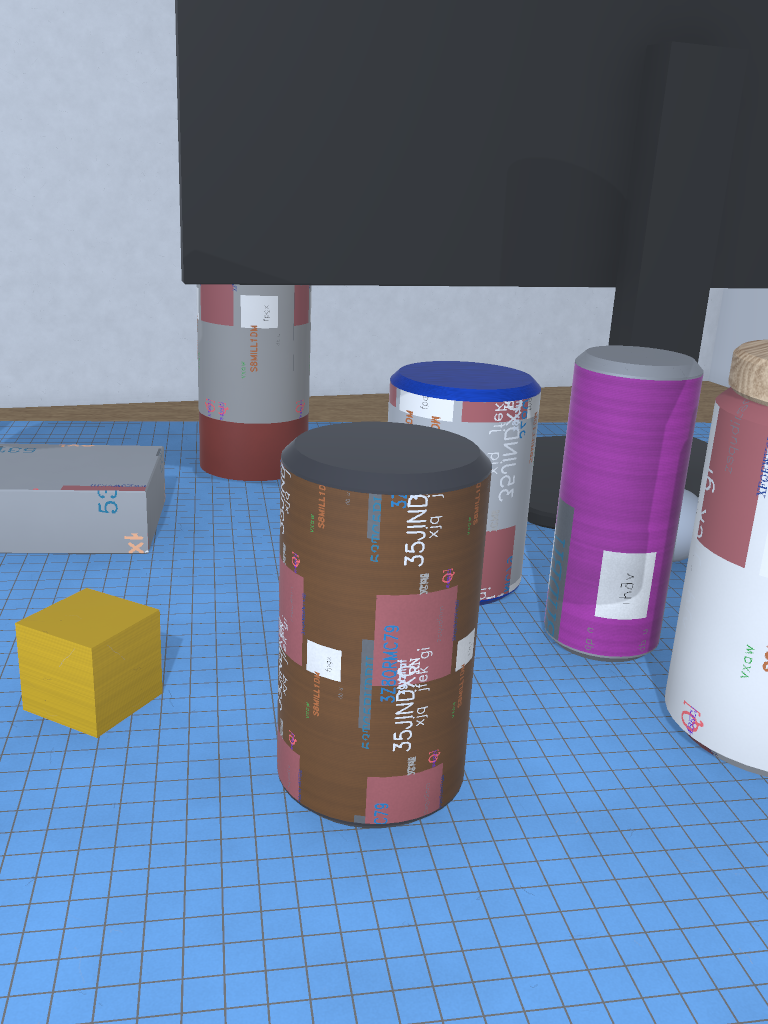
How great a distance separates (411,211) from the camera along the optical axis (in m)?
0.563

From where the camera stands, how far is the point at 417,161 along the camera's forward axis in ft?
1.818

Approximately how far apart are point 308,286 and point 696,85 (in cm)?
26.5

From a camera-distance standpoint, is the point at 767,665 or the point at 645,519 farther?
the point at 645,519

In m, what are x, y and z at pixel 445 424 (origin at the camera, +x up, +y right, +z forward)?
(0.040, 0.028, 0.439)

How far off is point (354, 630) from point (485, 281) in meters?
0.365

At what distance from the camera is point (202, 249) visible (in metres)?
0.530

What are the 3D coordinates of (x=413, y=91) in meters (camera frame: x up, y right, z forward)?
(0.238, 0.017, 0.540)

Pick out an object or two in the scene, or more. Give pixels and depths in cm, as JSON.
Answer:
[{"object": "can", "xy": [378, 618], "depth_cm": 28.1}]

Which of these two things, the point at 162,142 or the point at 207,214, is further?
the point at 162,142

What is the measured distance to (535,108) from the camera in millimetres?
567

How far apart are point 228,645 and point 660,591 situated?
7.58 inches

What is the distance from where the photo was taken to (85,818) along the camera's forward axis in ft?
1.017

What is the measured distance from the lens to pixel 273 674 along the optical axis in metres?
0.402

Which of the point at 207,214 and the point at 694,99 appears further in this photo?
the point at 694,99

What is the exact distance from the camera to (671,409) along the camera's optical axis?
385mm

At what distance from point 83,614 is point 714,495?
9.39 inches

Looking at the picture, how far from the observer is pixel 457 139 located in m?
0.558
